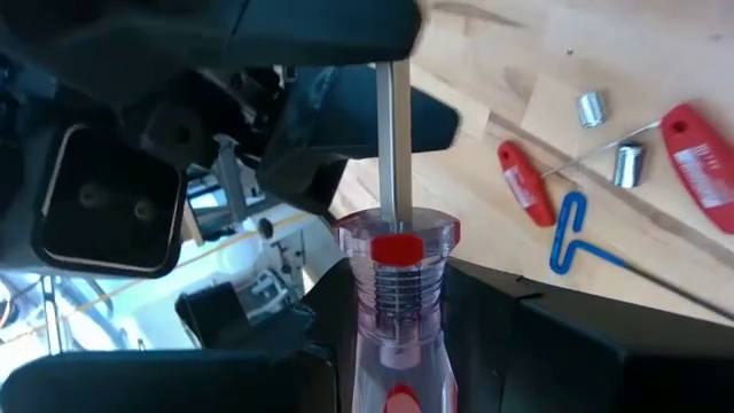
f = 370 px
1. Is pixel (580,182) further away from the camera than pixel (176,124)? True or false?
True
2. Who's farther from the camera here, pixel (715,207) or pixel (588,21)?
That would be pixel (588,21).
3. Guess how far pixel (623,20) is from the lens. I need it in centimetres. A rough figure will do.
22 cm or so.
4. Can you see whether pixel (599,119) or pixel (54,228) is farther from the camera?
Pixel (599,119), by depth.
